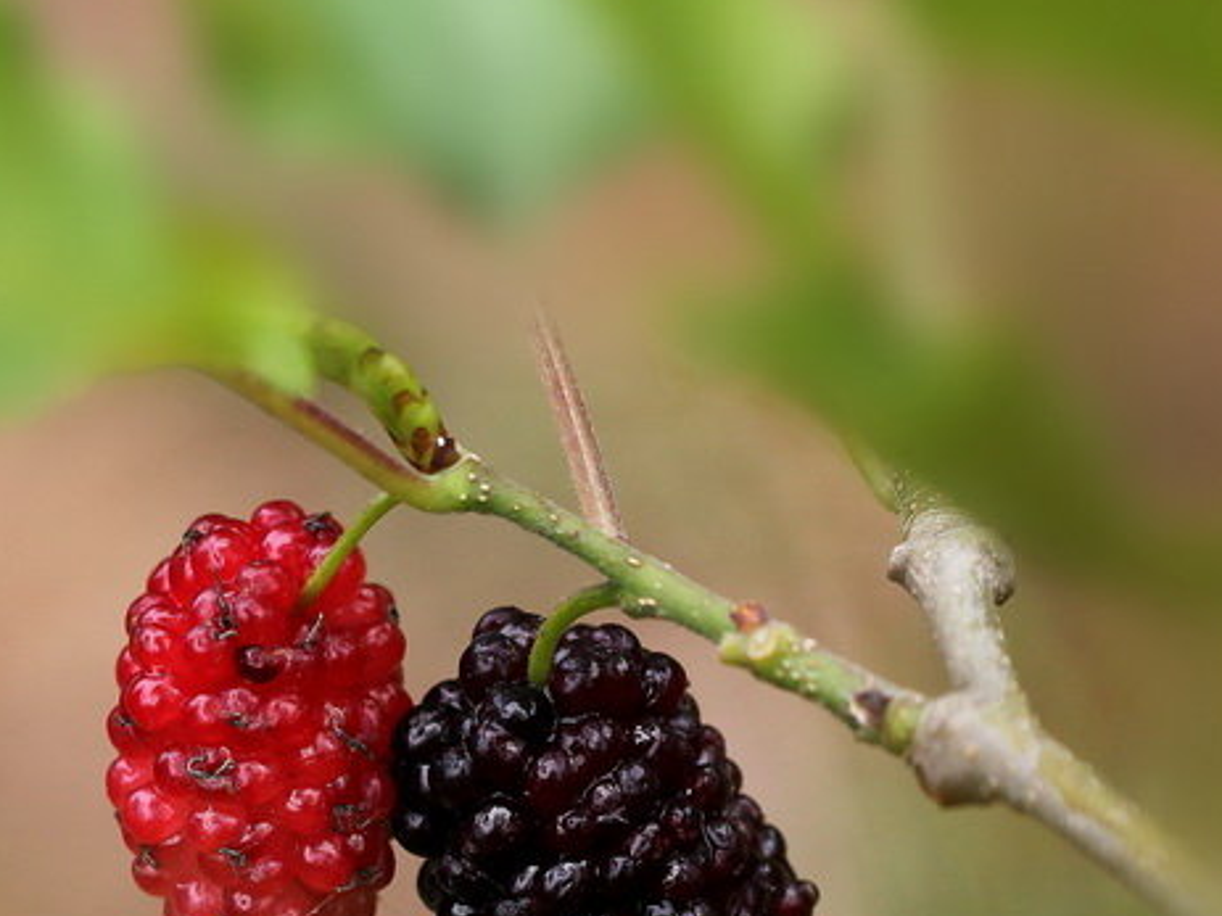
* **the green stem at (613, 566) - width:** 2 mm
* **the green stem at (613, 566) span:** 31 mm
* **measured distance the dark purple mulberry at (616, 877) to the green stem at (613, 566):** 23 mm
